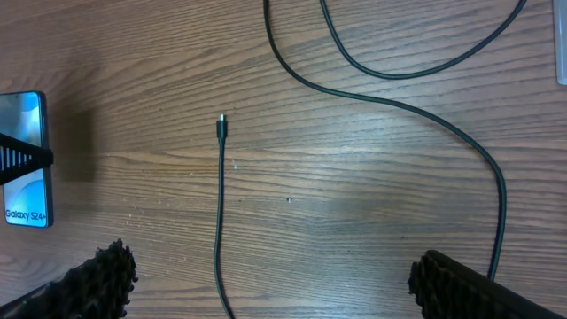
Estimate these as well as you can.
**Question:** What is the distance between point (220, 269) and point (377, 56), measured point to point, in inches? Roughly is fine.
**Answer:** 11 inches.

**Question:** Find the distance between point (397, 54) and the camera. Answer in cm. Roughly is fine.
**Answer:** 27 centimeters.

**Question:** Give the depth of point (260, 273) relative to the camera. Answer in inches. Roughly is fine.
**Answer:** 13 inches.

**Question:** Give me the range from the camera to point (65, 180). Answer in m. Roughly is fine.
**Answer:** 0.42 meters.

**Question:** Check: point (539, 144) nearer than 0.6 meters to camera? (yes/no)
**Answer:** Yes.

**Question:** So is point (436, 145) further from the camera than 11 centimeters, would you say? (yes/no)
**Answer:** Yes.

